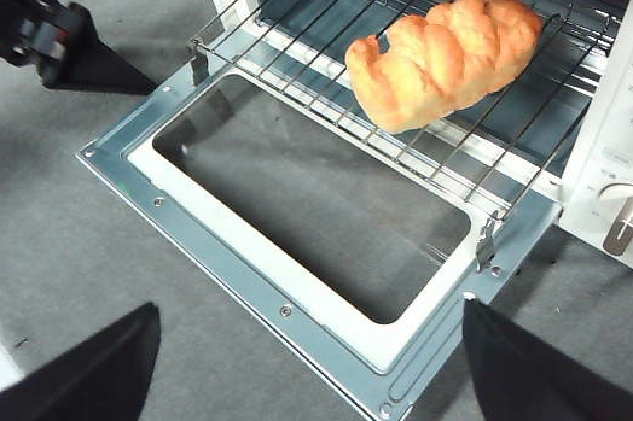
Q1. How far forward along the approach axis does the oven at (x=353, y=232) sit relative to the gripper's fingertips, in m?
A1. Still 0.242 m.

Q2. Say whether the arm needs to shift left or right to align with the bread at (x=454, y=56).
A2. From what I can see, right.

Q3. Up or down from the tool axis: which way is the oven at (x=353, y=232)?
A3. You'd move down.

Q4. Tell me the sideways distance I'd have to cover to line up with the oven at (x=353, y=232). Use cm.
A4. That's 3.0 cm to the right.

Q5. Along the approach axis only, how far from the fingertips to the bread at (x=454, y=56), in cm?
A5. It's 18.4 cm.

